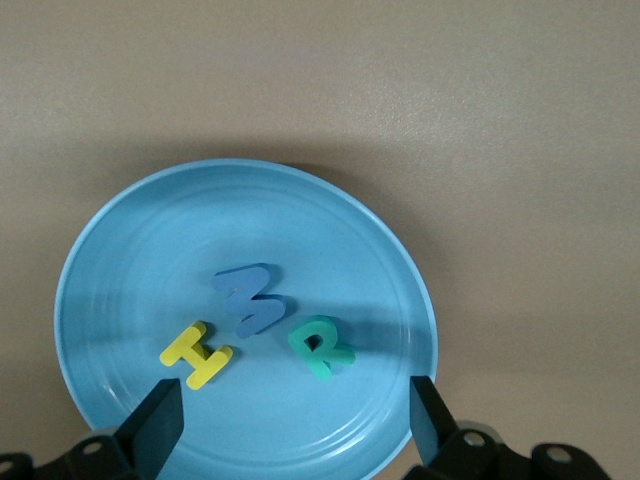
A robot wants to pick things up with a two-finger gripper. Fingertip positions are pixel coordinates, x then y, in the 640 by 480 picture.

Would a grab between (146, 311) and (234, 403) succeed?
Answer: Yes

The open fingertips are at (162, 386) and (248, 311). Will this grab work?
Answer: No

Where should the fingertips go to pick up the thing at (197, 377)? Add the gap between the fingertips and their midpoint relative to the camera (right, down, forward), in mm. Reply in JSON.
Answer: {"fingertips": [[157, 307], [245, 390]], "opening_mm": 69, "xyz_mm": [-68, 61, 218]}

